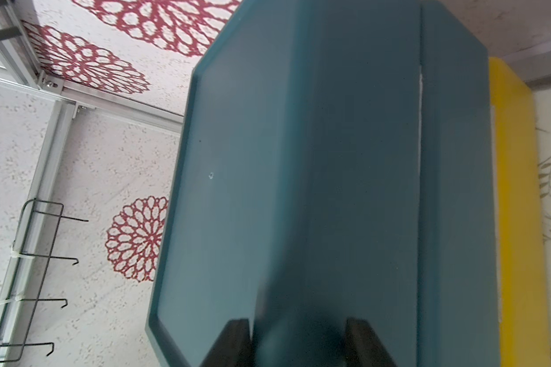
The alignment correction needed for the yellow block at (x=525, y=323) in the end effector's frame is 13.3 cm right and 6.5 cm down.
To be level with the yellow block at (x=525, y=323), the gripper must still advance 5.6 cm.
